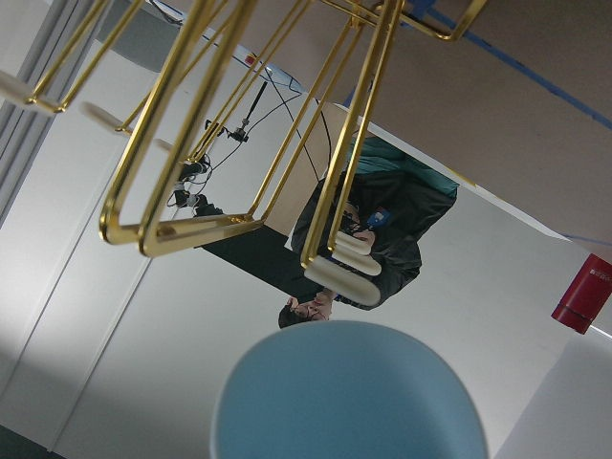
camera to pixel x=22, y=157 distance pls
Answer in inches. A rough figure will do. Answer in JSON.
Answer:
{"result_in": 26}
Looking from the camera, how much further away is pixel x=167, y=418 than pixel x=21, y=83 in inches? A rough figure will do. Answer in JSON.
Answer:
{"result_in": 101}
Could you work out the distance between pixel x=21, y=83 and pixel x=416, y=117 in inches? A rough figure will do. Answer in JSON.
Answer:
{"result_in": 17}
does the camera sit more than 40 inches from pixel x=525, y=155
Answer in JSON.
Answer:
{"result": false}
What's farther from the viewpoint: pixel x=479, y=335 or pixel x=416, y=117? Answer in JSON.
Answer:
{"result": "pixel x=479, y=335"}
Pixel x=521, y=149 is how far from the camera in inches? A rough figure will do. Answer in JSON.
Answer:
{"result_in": 17}
